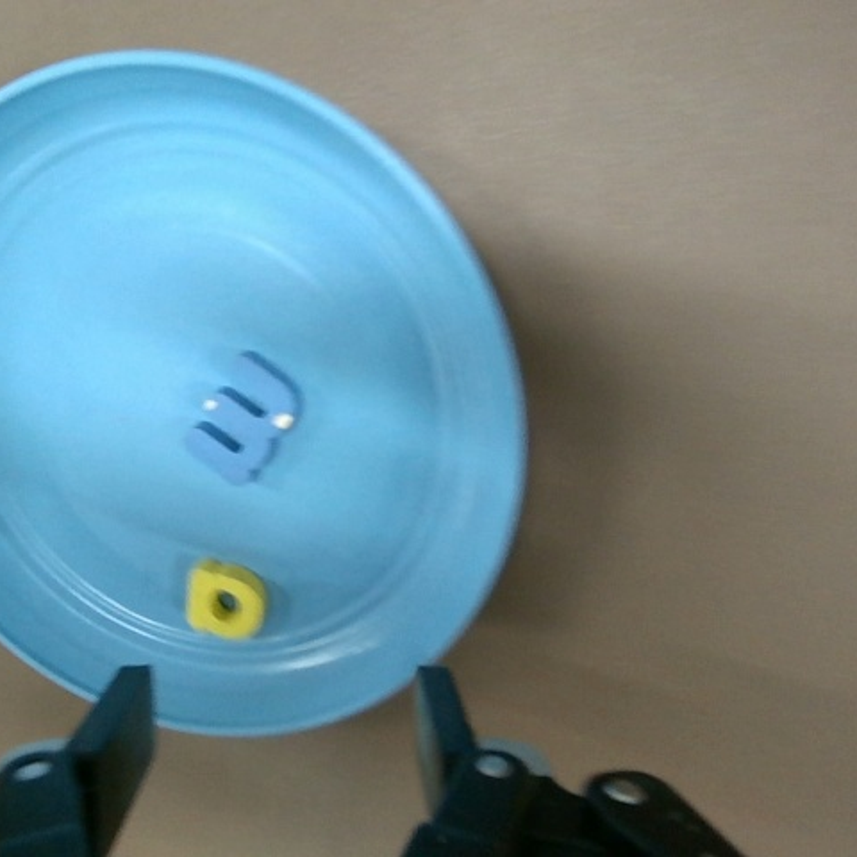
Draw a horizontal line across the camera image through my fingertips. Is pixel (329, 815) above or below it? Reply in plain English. Pixel (329, 815) appears below the fingertips in the camera image.
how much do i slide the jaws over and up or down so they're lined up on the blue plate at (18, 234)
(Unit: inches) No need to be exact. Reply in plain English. Go 3 inches to the left and 5 inches up.
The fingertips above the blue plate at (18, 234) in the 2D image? No.
